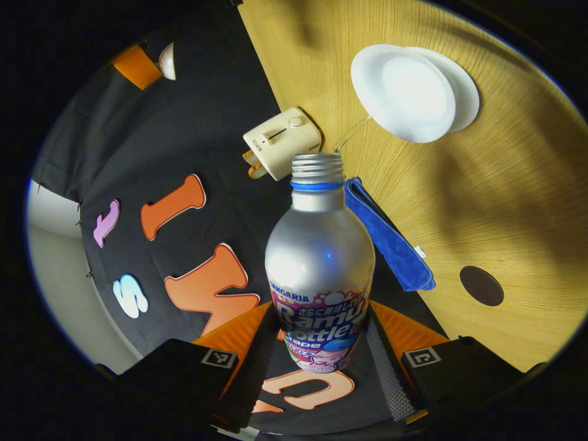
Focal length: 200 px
Question: What's the distance from my viewpoint to the bottle located at (320, 263)? Report lengths in centimetres.
Answer: From the look of it, the bottle located at (320, 263) is 8.4 centimetres from the camera.

Question: How far does pixel (344, 335) lie from the point of view of this shot? Report lengths in centimetres.
Answer: The depth at pixel (344, 335) is 9.8 centimetres.

Question: What is the distance between the camera and pixel (251, 351)? Report lengths in centimetres.
Answer: Relative to the camera, pixel (251, 351) sits at a depth of 7.8 centimetres.

Question: If I'm looking through this camera, how far away is pixel (170, 212)? Report lengths in centimetres.
Answer: Pixel (170, 212) sits 51.8 centimetres from the camera.

Question: Could you check if pixel (206, 127) is closer to the camera than 80 centimetres? Return a boolean.
Answer: true

